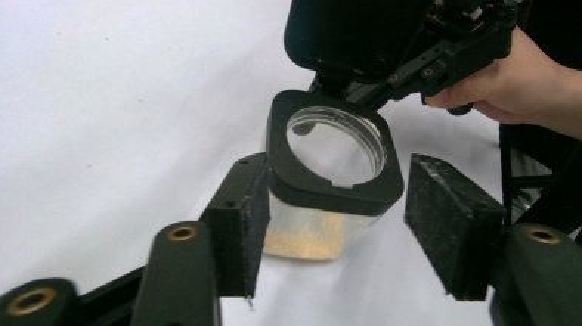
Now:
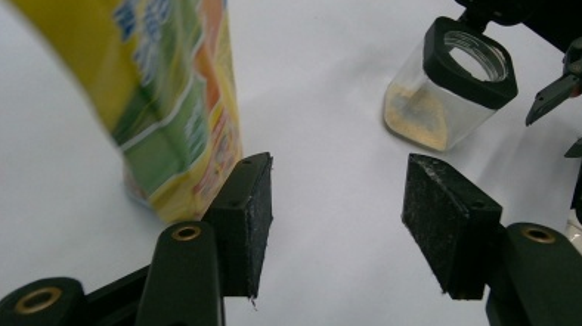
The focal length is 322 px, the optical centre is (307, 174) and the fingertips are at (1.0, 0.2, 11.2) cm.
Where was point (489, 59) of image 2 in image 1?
[363, 133]
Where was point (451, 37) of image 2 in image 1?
[305, 114]
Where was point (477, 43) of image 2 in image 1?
[342, 115]
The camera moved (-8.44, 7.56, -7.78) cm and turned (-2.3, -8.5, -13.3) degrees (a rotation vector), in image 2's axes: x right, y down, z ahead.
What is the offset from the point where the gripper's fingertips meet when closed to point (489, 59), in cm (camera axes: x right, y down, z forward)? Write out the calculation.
Same point in image 1: (363, 133)
Lens distortion: small
Corrected for the turn = (363, 133) rotated by (2.3, 8.5, 13.3) degrees = (424, 138)
Parallax in y = 138 - 59 = 79 px
Pixels from centre = 138 - 174 = -36 px
Depth = (focal length × move down - pixels from centre × move ahead) / parallax = (322 × 7.56 - (-36) × (-7.78)) / 79 = (2434.32 - 280.08) / 79 = 2154.24 / 79 = 27.3 cm
Right of the camera ≈ 15.7 cm
Down from the camera ≈ -9.8 cm
From the fingertips = (right, down, depth) - fingertips = (15.7, -9.8, 27.3) - (1.0, 0.2, 11.2) = (14.7, -10.0, 16.1) cm
If I closed now, would that point be between the fingertips? no
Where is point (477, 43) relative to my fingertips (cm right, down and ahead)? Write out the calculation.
Same point in image 1: (342, 115)
Lens distortion: small
Corrected for the turn = (342, 115) rotated by (2.3, 8.5, 13.3) degrees = (406, 115)
Parallax in y = 115 - 43 = 72 px
Pixels from centre = 115 - 174 = -59 px
Depth = (focal length × move down - pixels from centre × move ahead) / parallax = (322 × 7.56 - (-59) × (-7.78)) / 72 = (2434.32 - 459.02) / 72 = 1975.3 / 72 = 27.4 cm
Right of the camera ≈ 14.7 cm
Down from the camera ≈ -11.3 cm
From the fingertips = (right, down, depth) - fingertips = (14.7, -11.3, 27.4) - (1.0, 0.2, 11.2) = (13.7, -11.5, 16.2) cm
If I closed now, would that point be between the fingertips? no
